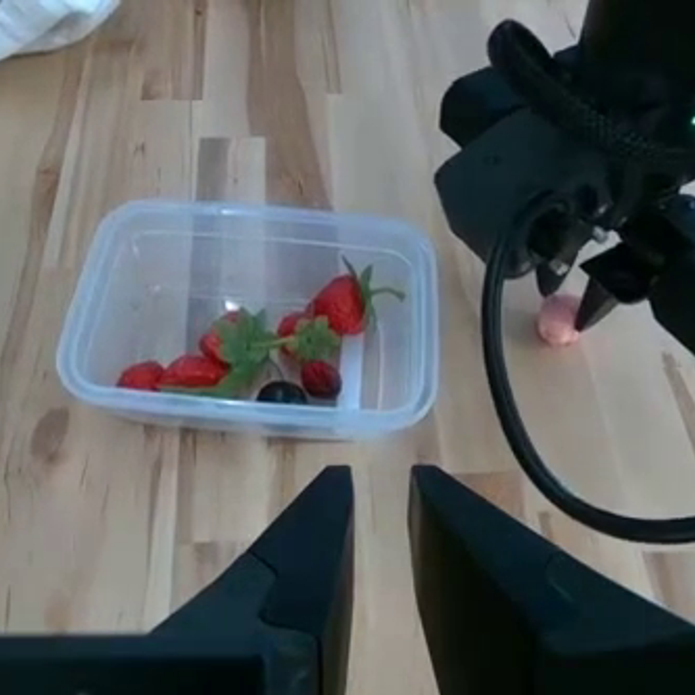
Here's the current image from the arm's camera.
Query: Camera distance of the dark cherry at (280,393) in centimetres?
Result: 33.3
Query: Grasp planning: width of the container at (193,261) in centimetres?
Result: 17.2
Query: Distance between the container at (193,261) and the dark cherry at (280,393) please
Measure in centimetres.
Result: 10.6
Query: Camera-to-container at (193,261) range in centimetres?
Result: 38.6
